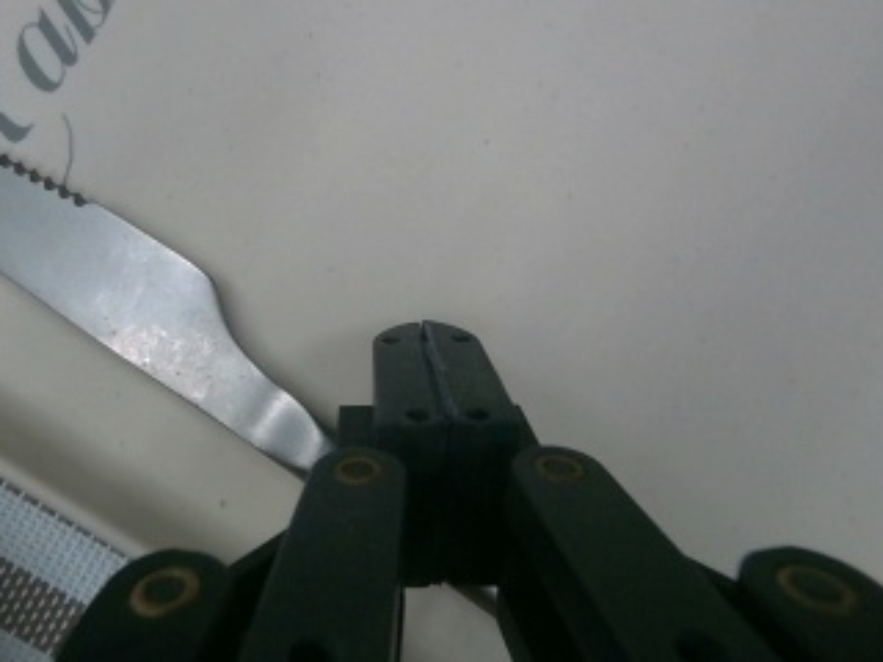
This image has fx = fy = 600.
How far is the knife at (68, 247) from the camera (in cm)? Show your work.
Real size ≈ 2.0 cm
Opposite edges: (36, 297), (97, 205)
Size in the image = √((97 − 36)² + (297 − 205)²) = 110 px
Depth = focal length × real size ÷ size in the image = 600 × 2.0 ÷ 110 = 10.9 cm
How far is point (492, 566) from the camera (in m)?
0.08
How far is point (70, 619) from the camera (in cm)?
11.1
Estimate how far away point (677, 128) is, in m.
0.12
